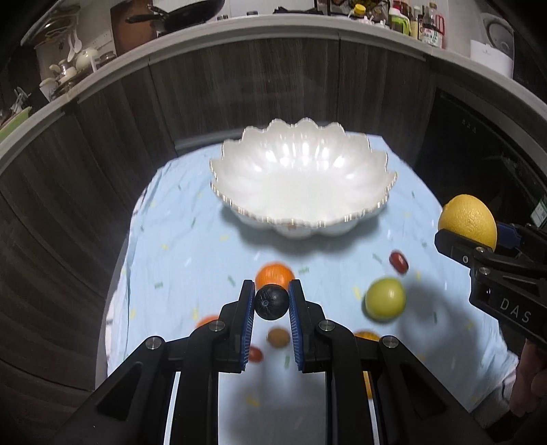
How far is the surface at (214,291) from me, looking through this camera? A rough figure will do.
24 centimeters.

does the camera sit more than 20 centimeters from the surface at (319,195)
Yes.

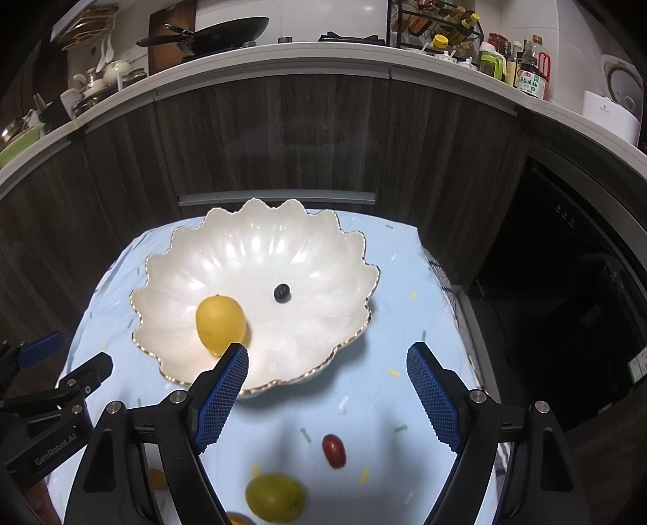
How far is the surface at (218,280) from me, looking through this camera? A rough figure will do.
32 centimeters.

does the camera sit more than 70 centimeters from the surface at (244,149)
No.

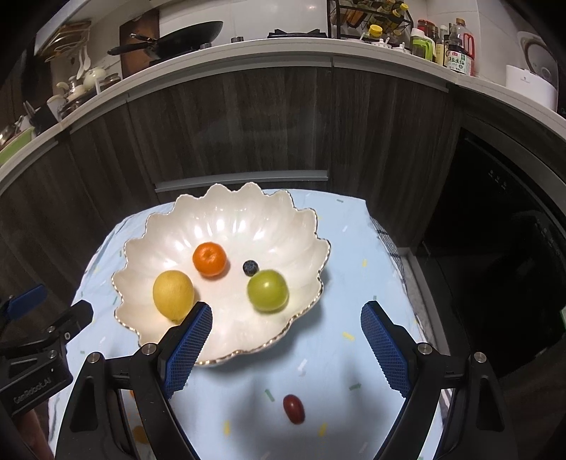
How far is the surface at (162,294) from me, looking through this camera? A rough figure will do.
22 centimeters.

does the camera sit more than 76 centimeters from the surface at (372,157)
No.

